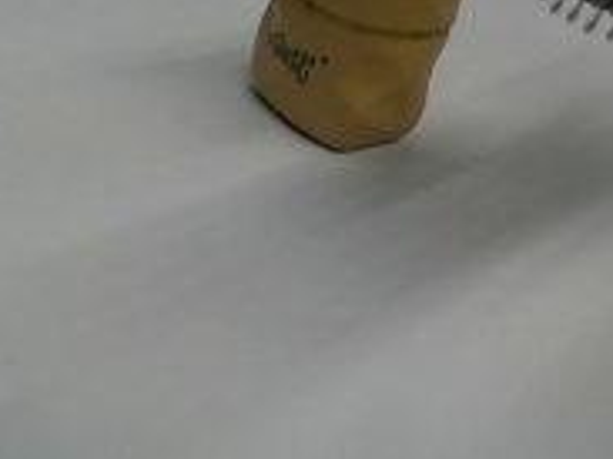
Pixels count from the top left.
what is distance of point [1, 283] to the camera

Point [1, 283] sits about 21.7 cm away.

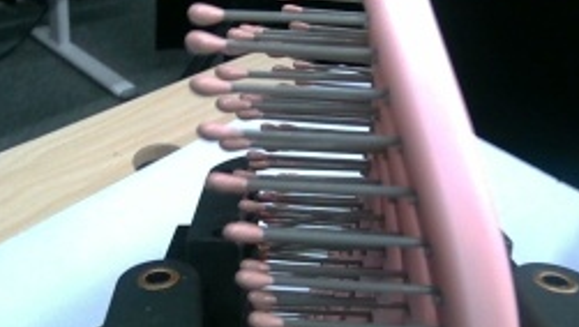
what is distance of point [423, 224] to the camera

Point [423, 224] sits about 6.3 cm away.

